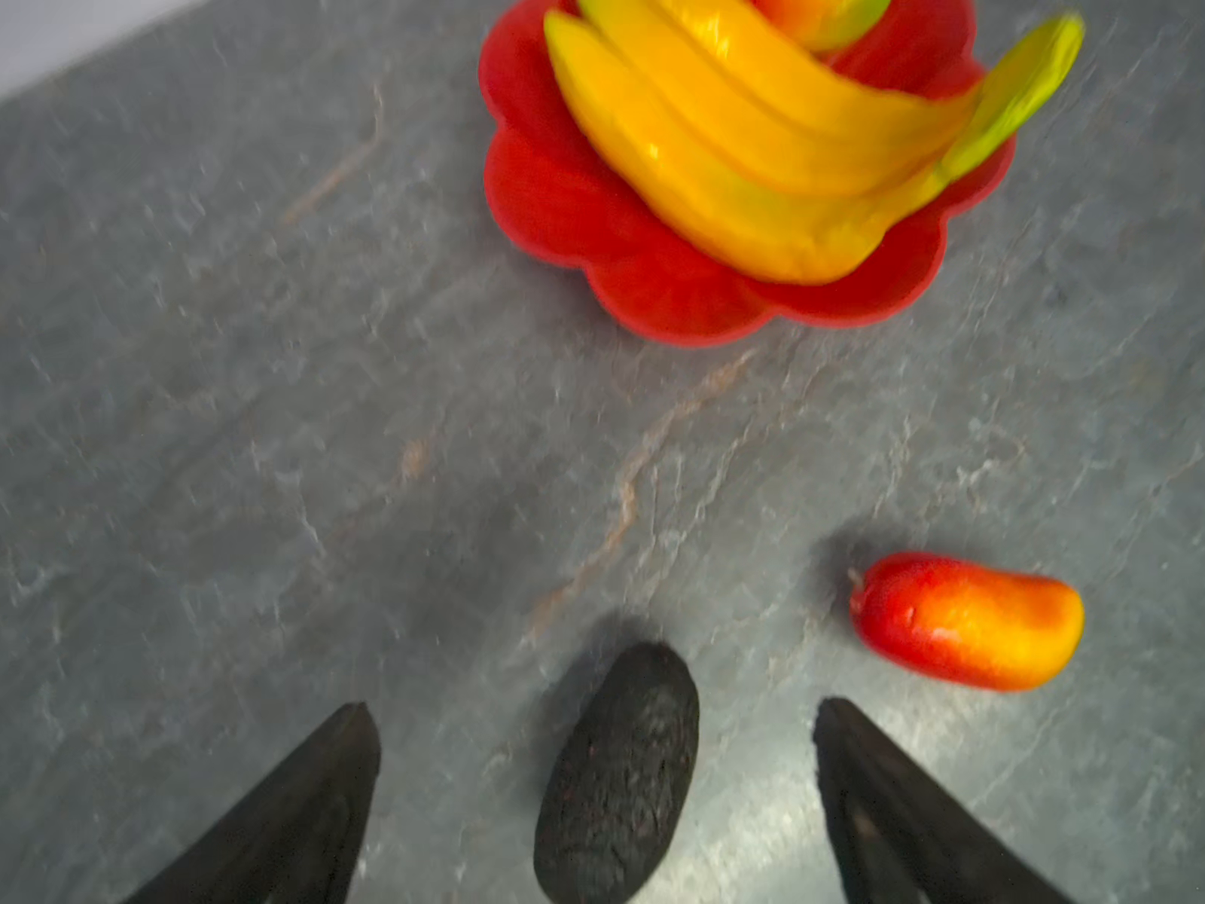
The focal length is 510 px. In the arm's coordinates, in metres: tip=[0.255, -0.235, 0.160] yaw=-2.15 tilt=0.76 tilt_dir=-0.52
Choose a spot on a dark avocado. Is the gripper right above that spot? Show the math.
Dark avocado: pixel (622, 774)
Spot straight below the gripper: (593, 662)
Gap right in the picture ~ 0.011 m
Gap up in the picture ~ -0.032 m
Picture right, in the arm's axes = (cos(yaw), sin(yaw)) = (cos(-2.15), sin(-2.15)) = (-0.547, -0.837)
Picture up, in the arm's axes = (-sin(yaw), cos(yaw)) = (0.837, -0.547)
Move = gap right * picture right + gap up * picture up = 0.011 * (-0.547, -0.837) + (-0.032) * (0.837, -0.547) = (-0.033, 0.008) m
Target = tip + move = (0.255, -0.235) + (-0.033, 0.008) = (0.222, -0.227) m
Distance to move = sqrt((-0.033)**2 + 0.008**2) = 0.034 m
Lined up (within 0.02 m)? 0.034 >= 0.02, so no
